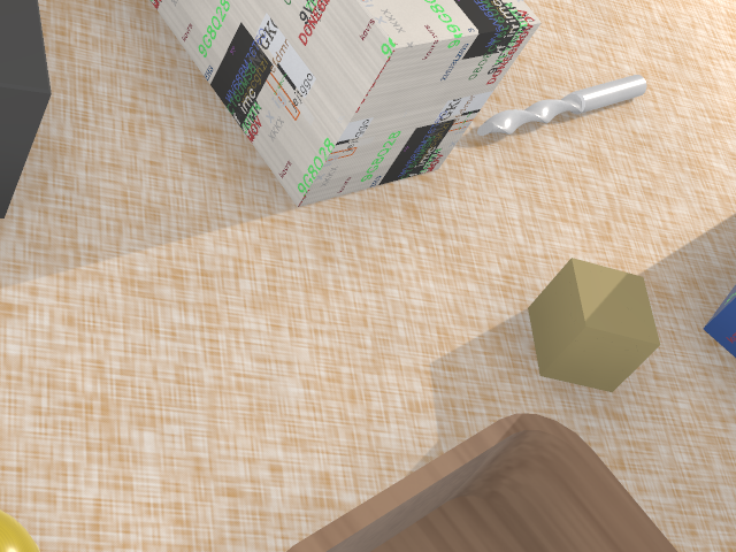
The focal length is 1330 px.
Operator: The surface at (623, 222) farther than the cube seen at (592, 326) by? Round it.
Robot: 10 centimetres
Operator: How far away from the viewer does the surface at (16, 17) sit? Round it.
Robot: 39 centimetres
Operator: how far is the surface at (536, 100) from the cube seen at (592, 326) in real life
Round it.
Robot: 16 centimetres
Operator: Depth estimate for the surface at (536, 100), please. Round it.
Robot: 58 centimetres
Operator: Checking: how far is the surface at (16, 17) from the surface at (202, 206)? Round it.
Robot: 10 centimetres
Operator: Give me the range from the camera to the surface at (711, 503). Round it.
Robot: 47 centimetres
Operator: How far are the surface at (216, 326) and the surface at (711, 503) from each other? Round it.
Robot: 19 centimetres
